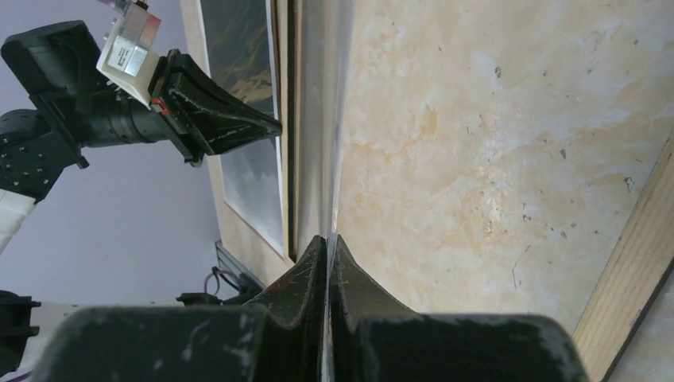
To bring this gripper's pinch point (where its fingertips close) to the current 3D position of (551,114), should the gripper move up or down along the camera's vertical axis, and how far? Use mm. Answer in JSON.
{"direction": "up", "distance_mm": 60}

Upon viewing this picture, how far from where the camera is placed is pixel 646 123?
0.467 feet

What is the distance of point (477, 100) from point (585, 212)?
8.4 cm

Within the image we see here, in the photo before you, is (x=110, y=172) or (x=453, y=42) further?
(x=110, y=172)

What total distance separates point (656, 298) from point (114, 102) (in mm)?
432

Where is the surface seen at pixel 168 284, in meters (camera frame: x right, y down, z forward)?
(-0.424, 0.228, 0.856)

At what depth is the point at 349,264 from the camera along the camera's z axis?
0.106 m

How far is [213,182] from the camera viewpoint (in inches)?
31.52

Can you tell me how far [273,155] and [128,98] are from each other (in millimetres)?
182

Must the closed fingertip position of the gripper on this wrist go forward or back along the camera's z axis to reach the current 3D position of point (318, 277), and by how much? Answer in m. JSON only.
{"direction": "back", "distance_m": 0.051}

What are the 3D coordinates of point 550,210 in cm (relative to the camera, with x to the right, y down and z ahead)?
(11.4, 0.9, 18.2)

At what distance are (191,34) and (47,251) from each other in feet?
1.778

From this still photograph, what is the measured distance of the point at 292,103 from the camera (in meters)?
0.393

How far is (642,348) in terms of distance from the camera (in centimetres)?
15.9

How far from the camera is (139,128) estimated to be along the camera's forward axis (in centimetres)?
34.7

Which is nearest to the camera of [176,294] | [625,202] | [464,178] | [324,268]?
[324,268]

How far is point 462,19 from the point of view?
202 mm

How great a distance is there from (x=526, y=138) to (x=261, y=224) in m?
0.443

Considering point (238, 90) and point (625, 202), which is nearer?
point (625, 202)

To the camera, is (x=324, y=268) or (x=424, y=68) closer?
(x=324, y=268)

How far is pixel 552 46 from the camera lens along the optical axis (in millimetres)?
165

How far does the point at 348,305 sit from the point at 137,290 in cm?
90.8

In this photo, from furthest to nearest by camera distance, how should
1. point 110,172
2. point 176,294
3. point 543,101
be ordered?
point 176,294
point 110,172
point 543,101

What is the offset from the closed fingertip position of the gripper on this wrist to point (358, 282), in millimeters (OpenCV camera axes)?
(10, 3, -56)

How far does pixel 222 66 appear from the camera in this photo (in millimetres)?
574

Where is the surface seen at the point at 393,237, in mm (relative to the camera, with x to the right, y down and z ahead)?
(48, 38, 296)

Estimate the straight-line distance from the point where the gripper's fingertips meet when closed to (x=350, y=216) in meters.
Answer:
0.197
